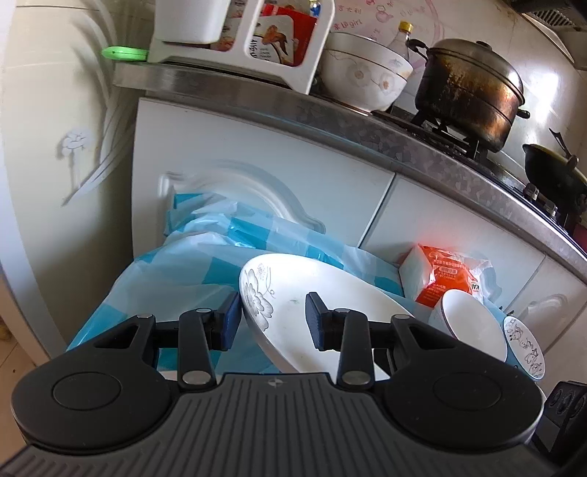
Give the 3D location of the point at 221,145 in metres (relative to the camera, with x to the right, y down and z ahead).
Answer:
(-0.077, -0.111, 0.330)

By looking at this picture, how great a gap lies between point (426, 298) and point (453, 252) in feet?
0.299

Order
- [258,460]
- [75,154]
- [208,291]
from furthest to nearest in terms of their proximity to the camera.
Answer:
[75,154] → [208,291] → [258,460]

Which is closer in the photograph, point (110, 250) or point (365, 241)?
point (365, 241)

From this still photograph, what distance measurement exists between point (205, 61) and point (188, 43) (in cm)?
3.7

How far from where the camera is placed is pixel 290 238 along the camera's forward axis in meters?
0.345

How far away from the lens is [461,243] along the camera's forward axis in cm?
34.2

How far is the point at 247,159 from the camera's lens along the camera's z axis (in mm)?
336

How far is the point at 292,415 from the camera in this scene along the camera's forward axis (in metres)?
0.047

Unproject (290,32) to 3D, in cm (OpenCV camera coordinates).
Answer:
(1.0, -22.4, 24.3)

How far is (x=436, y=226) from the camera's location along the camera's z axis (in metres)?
0.337

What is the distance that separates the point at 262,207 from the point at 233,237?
0.233ft

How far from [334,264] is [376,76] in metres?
0.233

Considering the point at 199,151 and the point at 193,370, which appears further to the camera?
the point at 199,151

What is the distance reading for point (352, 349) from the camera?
7.2 cm

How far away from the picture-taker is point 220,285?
0.808ft

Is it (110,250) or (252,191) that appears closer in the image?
(252,191)

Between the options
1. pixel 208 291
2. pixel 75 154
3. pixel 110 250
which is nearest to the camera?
pixel 208 291

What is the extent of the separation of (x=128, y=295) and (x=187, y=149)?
0.218 meters

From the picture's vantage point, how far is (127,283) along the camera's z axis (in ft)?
0.662

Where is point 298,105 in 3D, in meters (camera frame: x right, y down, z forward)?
(0.018, -0.137, 0.272)

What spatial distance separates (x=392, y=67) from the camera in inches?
9.65

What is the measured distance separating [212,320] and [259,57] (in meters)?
0.296
